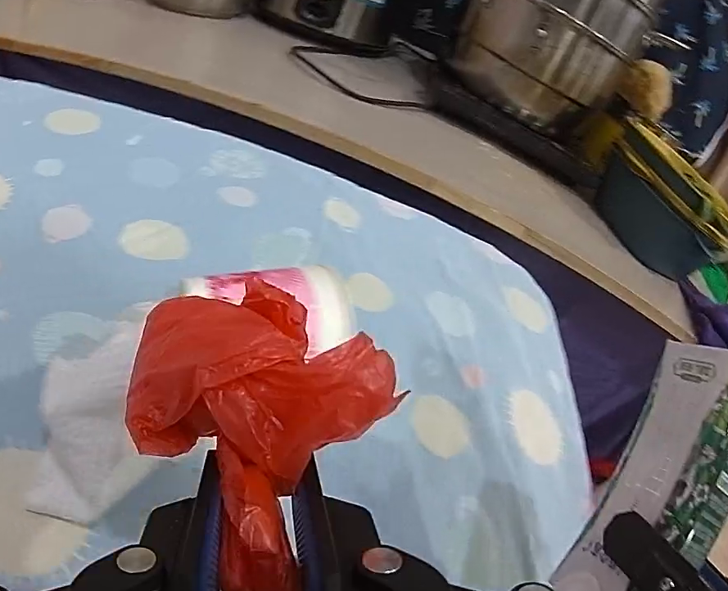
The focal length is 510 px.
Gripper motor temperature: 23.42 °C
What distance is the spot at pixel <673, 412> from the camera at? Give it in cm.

Around 16.9 cm

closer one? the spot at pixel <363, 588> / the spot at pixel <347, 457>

The spot at pixel <363, 588>

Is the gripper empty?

No, it is holding something.

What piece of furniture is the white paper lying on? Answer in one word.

Table

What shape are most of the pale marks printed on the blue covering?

Round or oval

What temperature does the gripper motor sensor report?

The gripper motor sensor reports 23.42 °C.

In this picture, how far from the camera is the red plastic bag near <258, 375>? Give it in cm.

Around 10.7 cm

